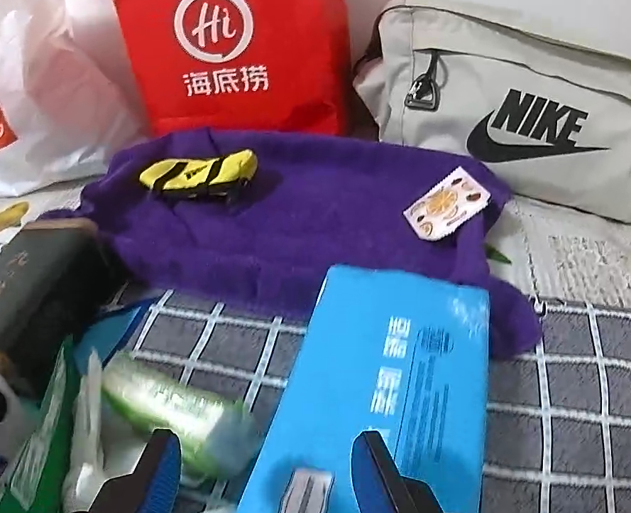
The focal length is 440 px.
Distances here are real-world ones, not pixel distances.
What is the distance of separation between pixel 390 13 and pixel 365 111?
127 mm

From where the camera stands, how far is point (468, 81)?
37.1cm

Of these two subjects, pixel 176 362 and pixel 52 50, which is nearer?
pixel 176 362

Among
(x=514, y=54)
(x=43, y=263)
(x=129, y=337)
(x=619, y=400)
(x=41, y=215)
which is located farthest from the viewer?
(x=514, y=54)

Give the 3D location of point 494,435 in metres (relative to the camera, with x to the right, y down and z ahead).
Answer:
(0.098, 0.090, 0.205)

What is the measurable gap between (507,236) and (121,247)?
0.305 m

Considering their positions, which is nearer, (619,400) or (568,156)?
(619,400)

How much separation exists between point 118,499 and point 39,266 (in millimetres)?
228

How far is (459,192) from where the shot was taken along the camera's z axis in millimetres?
334

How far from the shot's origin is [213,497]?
0.187 metres

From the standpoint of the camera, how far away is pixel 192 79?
17.24 inches

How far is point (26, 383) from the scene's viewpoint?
0.718 feet

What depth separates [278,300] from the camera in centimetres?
27.3

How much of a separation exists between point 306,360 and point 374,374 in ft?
0.101

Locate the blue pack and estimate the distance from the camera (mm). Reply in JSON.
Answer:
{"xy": [371, 415], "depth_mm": 159}

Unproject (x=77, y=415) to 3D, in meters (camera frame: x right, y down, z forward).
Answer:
(-0.115, 0.074, 0.178)

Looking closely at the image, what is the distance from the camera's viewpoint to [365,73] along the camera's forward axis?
1.449ft

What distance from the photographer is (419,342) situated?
0.608ft
